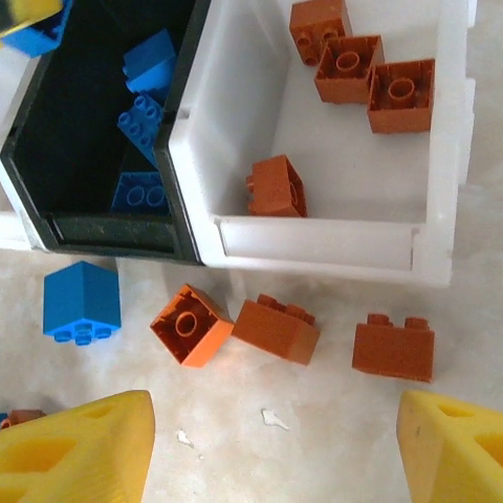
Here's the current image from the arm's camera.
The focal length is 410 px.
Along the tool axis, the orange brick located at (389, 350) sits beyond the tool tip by 2.6 inches.
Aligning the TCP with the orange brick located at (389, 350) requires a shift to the right.
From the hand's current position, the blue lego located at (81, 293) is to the left.
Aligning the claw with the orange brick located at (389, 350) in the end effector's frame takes 1.8 inches right and 1.4 inches down.
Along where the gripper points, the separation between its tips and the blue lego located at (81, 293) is 5.5 inches.
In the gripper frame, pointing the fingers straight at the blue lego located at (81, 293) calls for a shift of 4.5 inches left and 2.1 inches down.
